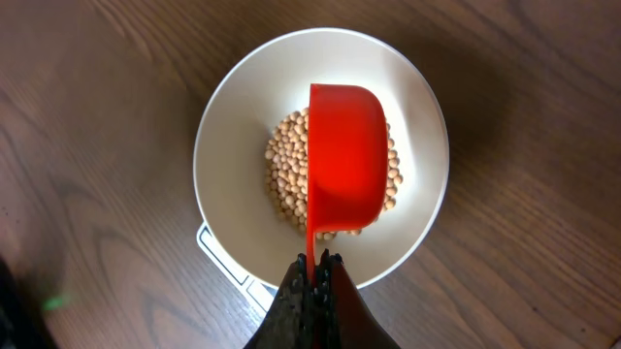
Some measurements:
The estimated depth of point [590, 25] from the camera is 0.233 m.
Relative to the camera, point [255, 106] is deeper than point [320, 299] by 0.174 m.
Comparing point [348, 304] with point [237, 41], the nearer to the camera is point [348, 304].
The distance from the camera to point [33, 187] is 0.442 m.
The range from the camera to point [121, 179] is 0.386 m.
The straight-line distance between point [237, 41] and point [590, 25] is 0.308 m.
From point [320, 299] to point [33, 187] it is 0.541 m.
